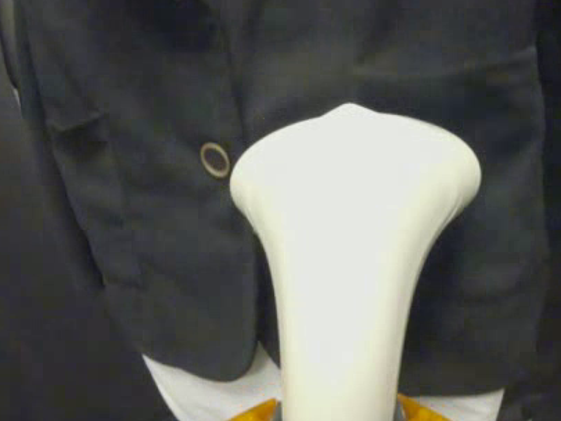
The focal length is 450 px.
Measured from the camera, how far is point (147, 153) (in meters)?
0.277

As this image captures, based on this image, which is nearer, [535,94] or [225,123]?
[535,94]

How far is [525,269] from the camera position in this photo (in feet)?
0.670

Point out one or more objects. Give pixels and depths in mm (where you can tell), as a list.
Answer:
- cream-white garment steamer [345, 274]
- white shirt hem [200, 396]: 353 mm
- round button [214, 159]: 256 mm

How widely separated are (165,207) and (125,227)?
4.9cm

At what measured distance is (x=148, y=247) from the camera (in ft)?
0.995

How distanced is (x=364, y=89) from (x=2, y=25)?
938 millimetres

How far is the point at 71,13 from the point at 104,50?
0.049 m

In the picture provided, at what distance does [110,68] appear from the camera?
0.862ft

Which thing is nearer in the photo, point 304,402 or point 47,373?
point 304,402

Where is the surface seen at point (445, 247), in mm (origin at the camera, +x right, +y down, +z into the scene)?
(82, 21, 211)

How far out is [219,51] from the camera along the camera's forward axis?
0.754 feet

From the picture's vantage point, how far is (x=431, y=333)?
229mm

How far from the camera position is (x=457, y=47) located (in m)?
0.183

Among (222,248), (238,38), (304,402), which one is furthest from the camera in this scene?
(222,248)

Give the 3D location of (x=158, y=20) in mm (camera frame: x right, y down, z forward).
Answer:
(-76, -129, 236)

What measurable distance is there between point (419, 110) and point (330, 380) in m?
0.143

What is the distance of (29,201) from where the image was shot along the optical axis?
85.8 cm
